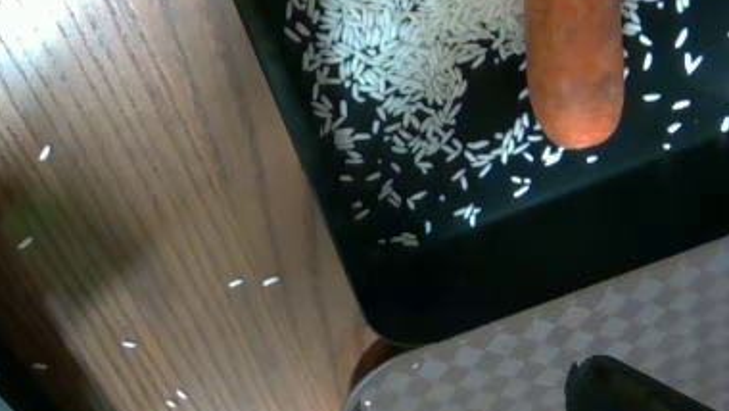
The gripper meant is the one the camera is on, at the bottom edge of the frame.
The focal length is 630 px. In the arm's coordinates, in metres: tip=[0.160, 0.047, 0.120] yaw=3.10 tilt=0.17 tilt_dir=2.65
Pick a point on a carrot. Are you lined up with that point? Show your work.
Carrot: at (574, 58)
Going straight down, the gripper lands at: (212, 74)
Offset right in the image ≈ 0.109 m
Offset up in the image ≈ 0.013 m
Image right, in the arm's axes = (cos(yaw), sin(yaw)) = (cos(3.10), sin(3.10)) = (-0.999, 0.042)
Image up, in the arm's axes = (-sin(yaw), cos(yaw)) = (-0.042, -0.999)
Move = offset right * image right + offset up * image up = 0.109 * (-0.999, 0.042) + 0.013 * (-0.042, -0.999) = (-0.109, -0.008) m
New position = tip + move = (0.160, 0.047) + (-0.109, -0.008) = (0.051, 0.039) m
Length of the move = sqrt((-0.109)^2 + (-0.008)^2) = 0.109 m
Lined up (within 0.02 m)? 0.109 >= 0.02, so no
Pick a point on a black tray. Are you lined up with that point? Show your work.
Black tray: at (618, 212)
Going straight down, the gripper lands at: (212, 74)
Offset right in the image ≈ 0.156 m
Offset up in the image ≈ -0.058 m
Image right, in the arm's axes = (cos(yaw), sin(yaw)) = (cos(3.10), sin(3.10)) = (-0.999, 0.042)
Image up, in the arm's axes = (-sin(yaw), cos(yaw)) = (-0.042, -0.999)
Move = offset right * image right + offset up * image up = 0.156 * (-0.999, 0.042) + (-0.058) * (-0.042, -0.999) = (-0.153, 0.064) m
New position = tip + move = (0.160, 0.047) + (-0.153, 0.064) = (0.007, 0.111) m
Length of the move = sqrt((-0.153)^2 + 0.064^2) = 0.166 m
Lined up (within 0.02 m)? 0.166 >= 0.02, so no
